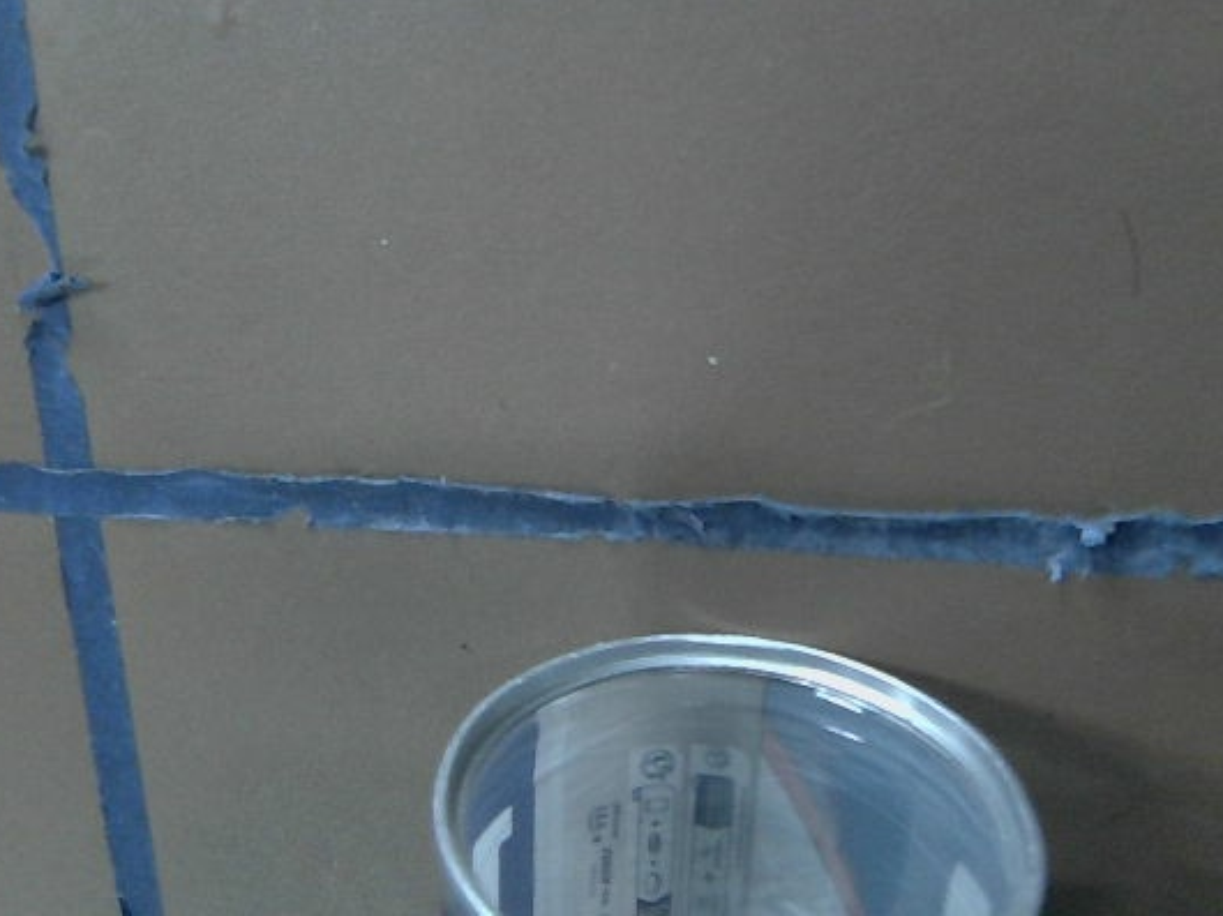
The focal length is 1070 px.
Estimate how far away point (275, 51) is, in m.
0.168
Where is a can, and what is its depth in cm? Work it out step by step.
Pixel: (656, 776)
Edges: (439, 775), (1011, 775)
Span in pixels = 1011 - 439 = 572 px
Real span ≈ 8.3 cm
Depth = focal length × real span / span in pixels = 1070 × 8.3 / 572 = 15.5 cm
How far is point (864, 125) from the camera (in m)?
0.151
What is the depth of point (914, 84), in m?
0.149
